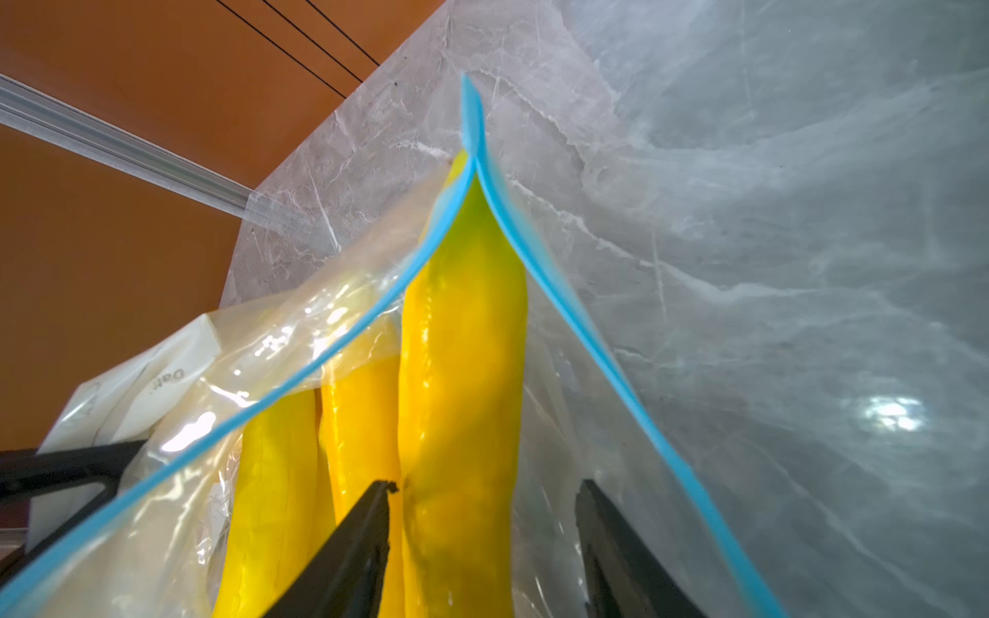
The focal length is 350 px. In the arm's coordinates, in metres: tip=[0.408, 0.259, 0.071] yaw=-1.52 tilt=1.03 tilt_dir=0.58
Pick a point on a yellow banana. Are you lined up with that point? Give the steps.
Yellow banana: at (472, 561)
Going straight down, the gripper lands at: (580, 483)
Offset right in the picture ~ -0.005 m
Offset up in the picture ~ -0.015 m
Picture right, in the arm's axes = (cos(yaw), sin(yaw)) = (cos(-1.52), sin(-1.52)) = (0.051, -0.999)
Picture up, in the arm's axes = (-sin(yaw), cos(yaw)) = (0.999, 0.051)
Move = offset right * picture right + offset up * picture up = -0.005 * (0.051, -0.999) + (-0.015) * (0.999, 0.051) = (-0.015, 0.004) m
Goal = tip + move = (0.408, 0.259) + (-0.015, 0.004) = (0.393, 0.263) m
Distance to move = sqrt((-0.015)**2 + 0.004**2) = 0.016 m
Lined up (within 0.02 m)? 0.016 < 0.02, so yes
